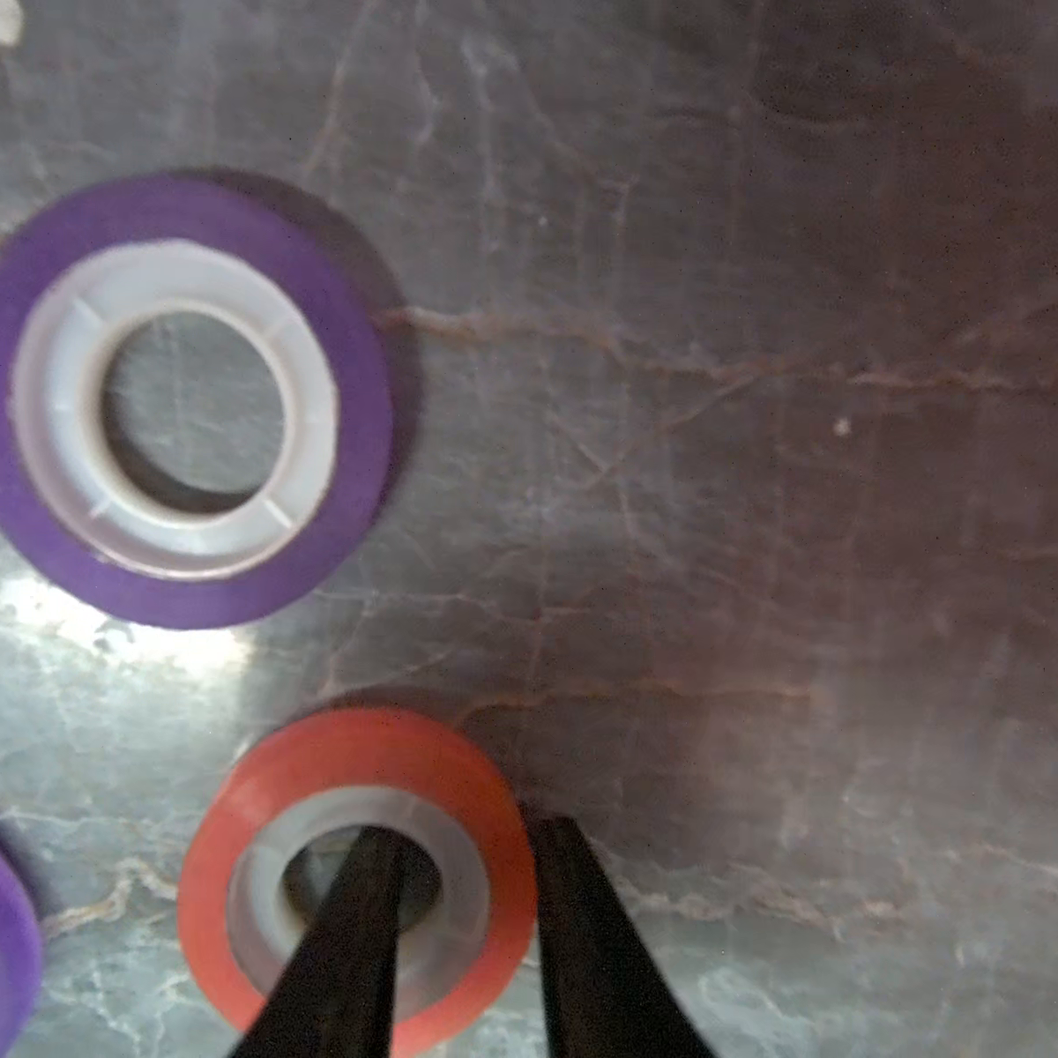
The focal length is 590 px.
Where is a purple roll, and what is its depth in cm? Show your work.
Pixel: (145, 248)
Edges: (22, 554), (322, 253)
Apparent span = √((322 − 22)² + (554 − 253)²) = 425 px
True span ≈ 5.3 cm
Distance = focal length × true span / apparent span = 590 × 5.3 / 425 = 7.4 cm
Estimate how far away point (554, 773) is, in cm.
9.8
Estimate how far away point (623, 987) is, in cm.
6.6
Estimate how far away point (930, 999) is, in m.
0.11
